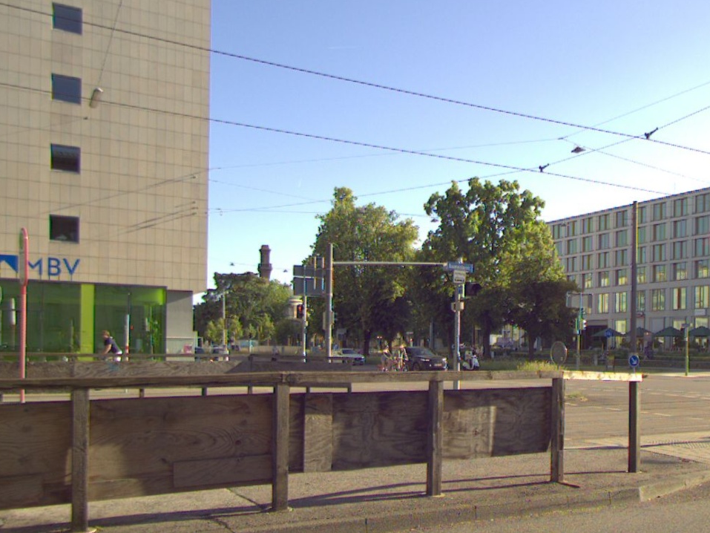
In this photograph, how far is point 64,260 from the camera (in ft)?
123

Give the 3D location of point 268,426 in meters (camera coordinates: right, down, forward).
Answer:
(-0.67, 1.20, 5.72)

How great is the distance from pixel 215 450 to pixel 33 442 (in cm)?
122

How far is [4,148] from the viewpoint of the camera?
37.0 m

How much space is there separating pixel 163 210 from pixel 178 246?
1.90 m

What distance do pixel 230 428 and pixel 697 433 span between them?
793 centimetres

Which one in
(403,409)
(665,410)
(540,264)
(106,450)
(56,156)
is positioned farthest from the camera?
(540,264)

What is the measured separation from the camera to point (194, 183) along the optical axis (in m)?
40.6

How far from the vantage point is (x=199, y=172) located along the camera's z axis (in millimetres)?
40661

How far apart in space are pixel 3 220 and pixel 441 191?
39.6m

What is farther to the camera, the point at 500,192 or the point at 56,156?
the point at 500,192

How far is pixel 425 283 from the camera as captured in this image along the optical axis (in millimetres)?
70431

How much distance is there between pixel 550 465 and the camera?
686cm

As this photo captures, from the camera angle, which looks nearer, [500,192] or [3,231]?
[3,231]

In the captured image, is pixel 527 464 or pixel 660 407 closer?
pixel 527 464

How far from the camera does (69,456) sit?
5.09 m

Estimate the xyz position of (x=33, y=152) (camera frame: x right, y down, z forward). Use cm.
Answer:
(-1523, -511, 3751)

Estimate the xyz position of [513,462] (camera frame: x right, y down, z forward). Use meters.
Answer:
(1.77, 2.10, 7.90)

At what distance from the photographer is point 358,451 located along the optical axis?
6068 mm

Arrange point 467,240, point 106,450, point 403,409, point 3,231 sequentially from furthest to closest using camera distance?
point 467,240 > point 3,231 > point 403,409 > point 106,450

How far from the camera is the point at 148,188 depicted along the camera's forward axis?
3954cm

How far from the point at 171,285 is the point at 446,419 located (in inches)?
1378

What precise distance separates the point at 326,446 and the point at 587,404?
39.7 feet
